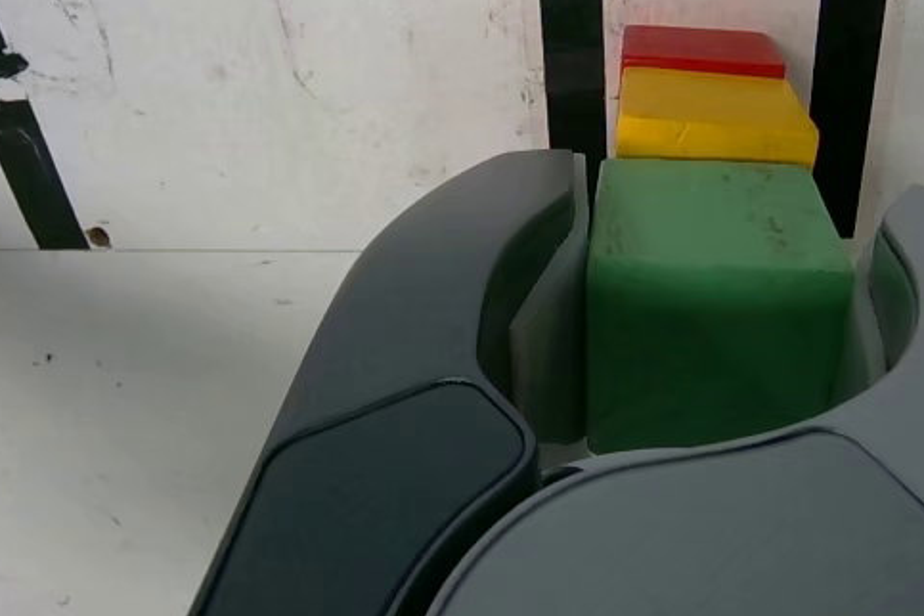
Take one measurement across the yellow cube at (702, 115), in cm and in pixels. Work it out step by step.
Real span ~ 3.8 cm
Opposite edges: (621, 111), (810, 121)
Span in pixels = sqrt((810 - 621)**2 + (121 - 111)**2) = 189 px
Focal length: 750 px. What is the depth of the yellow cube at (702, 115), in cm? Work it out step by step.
Distance from the camera = focal length * real span / span in pixels = 750 * 3.8 / 189 = 15.1 cm
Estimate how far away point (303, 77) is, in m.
0.230
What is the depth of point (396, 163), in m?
0.242
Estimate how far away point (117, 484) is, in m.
0.326
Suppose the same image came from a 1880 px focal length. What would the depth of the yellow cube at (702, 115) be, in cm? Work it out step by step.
Distance from the camera = focal length * real span / span in pixels = 1880 * 3.8 / 189 = 37.8 cm
